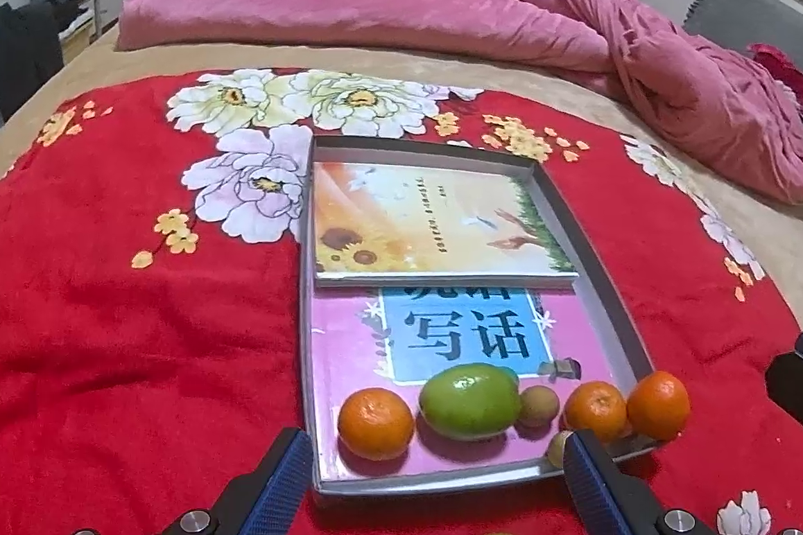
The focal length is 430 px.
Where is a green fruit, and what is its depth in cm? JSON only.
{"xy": [468, 402], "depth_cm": 21.6}
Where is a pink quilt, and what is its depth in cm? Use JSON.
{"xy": [564, 18], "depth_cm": 66.4}
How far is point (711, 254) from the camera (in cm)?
42.8
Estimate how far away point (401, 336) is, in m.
0.274
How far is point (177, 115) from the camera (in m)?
0.341
